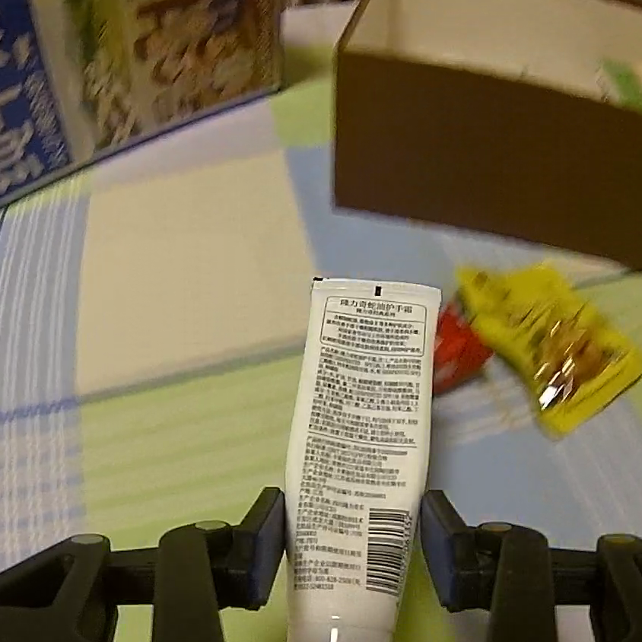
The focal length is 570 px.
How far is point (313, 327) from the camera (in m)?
0.187
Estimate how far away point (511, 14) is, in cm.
43.0
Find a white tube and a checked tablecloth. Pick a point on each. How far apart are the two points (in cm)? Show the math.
White tube: at (362, 406), depth ~ 17.2 cm
Checked tablecloth: at (189, 306), depth ~ 31.8 cm
Gap in the image plane ~ 10.9 cm
Depth gap = 31.8 - 17.2 = 14.6 cm
Total distance = sqrt(gap in the image plane**2 + depth gap**2) = sqrt(10.9**2 + 14.6**2) = 18.2 cm
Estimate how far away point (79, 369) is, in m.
0.291
